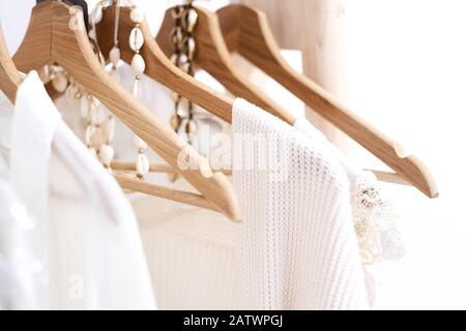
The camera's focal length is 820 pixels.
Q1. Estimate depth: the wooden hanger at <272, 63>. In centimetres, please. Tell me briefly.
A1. Roughly 86.1 cm from the viewpoint.

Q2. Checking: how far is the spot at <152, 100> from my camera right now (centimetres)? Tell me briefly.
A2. Its depth is about 95.7 cm.

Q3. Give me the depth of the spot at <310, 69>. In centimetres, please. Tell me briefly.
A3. Somewhere near 97.8 cm.

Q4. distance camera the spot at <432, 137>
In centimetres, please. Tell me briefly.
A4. The camera is 89.0 cm from the spot at <432, 137>.

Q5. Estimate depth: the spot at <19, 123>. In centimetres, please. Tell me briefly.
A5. It's about 58.1 cm away.

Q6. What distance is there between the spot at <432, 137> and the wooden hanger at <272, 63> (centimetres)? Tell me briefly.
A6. I get 19.3 cm.

